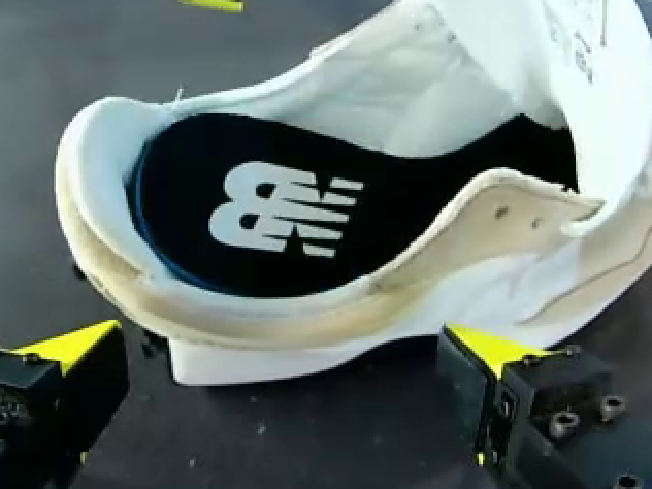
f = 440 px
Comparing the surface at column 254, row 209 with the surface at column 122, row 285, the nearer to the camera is the surface at column 122, row 285.
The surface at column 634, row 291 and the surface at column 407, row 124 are 17.0 centimeters apart.
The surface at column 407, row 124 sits 14.6 centimeters from the camera.
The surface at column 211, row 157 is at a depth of 12.1 centimeters.
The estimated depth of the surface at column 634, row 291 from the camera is 19.9 centimeters.
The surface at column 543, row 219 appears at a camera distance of 10.6 centimeters.
